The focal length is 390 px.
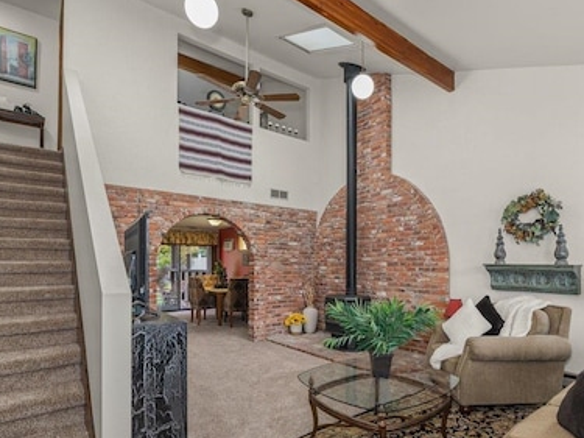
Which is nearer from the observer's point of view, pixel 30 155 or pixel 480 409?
pixel 480 409

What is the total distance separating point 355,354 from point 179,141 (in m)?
3.63

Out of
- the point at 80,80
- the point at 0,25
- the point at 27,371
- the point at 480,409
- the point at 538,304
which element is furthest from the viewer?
the point at 0,25

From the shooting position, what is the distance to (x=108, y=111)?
16.8ft

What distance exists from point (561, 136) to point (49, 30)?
6906 millimetres

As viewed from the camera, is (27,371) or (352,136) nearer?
(27,371)

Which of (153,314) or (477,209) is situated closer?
(153,314)

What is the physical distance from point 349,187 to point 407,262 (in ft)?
4.52

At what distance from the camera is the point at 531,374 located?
2683mm

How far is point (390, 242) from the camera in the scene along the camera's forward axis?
546cm

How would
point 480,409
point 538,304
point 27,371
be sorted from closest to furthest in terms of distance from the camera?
point 27,371
point 480,409
point 538,304

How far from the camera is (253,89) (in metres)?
4.91

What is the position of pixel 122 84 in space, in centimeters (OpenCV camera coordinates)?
(-197, -157, 525)

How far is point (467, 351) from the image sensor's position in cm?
275

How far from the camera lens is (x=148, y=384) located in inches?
92.7

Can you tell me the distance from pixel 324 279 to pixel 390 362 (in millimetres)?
4048

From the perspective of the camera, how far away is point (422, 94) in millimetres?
5207

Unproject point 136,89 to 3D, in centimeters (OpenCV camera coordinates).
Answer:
(-184, -155, 533)

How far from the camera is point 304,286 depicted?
6.48 metres

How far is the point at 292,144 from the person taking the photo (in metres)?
6.58

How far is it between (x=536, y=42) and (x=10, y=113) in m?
6.04

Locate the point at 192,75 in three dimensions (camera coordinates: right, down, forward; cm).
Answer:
(-164, -245, 743)

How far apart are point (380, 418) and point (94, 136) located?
442 centimetres
